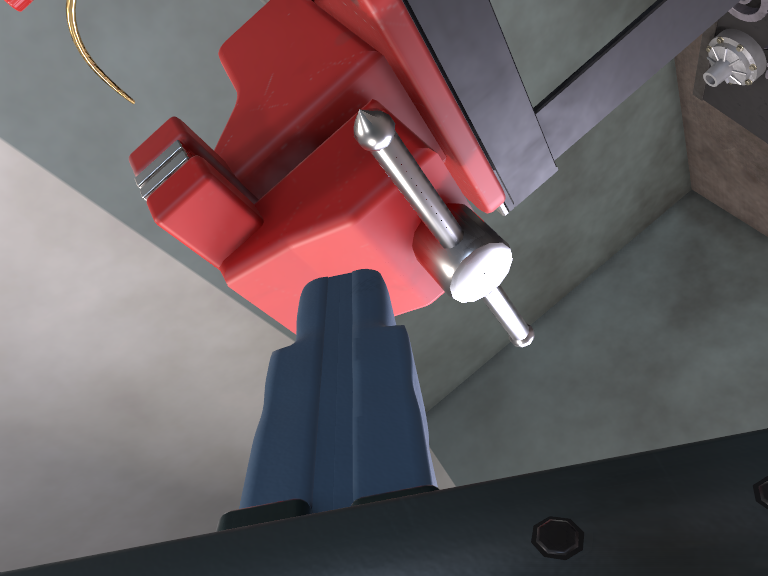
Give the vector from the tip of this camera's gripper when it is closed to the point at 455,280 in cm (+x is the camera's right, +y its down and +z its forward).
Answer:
(3.5, -0.8, 7.2)

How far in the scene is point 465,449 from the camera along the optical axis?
2.027 metres

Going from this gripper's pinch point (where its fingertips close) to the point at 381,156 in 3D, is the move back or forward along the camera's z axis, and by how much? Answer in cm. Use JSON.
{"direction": "forward", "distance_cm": 3.1}

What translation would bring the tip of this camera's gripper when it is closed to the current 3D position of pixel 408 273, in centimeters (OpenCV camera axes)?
(1.9, -1.1, 10.5)

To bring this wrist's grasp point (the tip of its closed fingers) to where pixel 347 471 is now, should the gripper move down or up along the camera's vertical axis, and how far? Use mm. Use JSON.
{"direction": "down", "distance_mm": 22}

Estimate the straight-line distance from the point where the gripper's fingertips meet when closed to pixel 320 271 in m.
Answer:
0.100

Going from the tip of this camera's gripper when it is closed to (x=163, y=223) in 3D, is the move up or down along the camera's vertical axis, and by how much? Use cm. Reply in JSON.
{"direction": "up", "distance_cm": 2.9}

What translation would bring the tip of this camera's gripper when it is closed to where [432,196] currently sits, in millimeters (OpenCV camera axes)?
(25, -35, 51)

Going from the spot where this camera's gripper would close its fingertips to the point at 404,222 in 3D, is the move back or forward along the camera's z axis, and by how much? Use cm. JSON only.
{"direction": "forward", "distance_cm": 8.5}

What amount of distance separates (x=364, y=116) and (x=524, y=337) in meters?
0.153

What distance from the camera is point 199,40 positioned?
1.030 metres

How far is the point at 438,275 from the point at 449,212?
0.027 metres

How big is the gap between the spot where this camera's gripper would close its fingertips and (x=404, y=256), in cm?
10.0

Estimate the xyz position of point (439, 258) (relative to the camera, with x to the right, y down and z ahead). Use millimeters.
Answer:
(21, -11, 228)

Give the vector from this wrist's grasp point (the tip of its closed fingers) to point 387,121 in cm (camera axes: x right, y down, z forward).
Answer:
(1.0, -5.3, 2.4)

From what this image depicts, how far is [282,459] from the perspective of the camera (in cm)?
9.2

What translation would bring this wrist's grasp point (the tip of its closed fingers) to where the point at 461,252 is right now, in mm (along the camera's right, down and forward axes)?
(37, -18, 69)

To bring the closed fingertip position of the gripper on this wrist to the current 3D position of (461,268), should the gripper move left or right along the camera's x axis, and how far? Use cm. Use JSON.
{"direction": "right", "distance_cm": 3.7}

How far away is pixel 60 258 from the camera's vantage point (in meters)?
1.151
